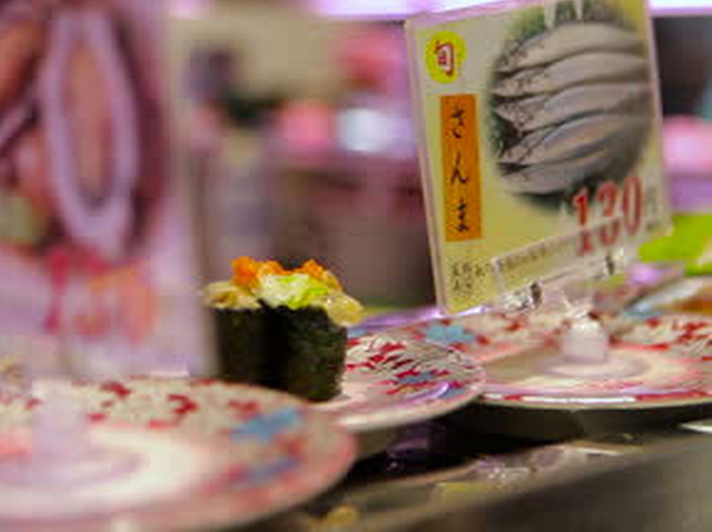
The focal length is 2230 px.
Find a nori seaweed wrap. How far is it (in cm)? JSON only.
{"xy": [282, 328], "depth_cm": 86.9}
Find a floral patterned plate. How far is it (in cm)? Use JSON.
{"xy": [402, 382], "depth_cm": 88.2}
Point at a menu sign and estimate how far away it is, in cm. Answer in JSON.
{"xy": [35, 158], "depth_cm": 74.7}
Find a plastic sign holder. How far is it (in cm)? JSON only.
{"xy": [540, 156], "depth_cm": 91.0}
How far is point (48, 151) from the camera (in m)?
0.743
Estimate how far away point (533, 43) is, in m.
0.902
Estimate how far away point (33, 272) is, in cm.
75.2
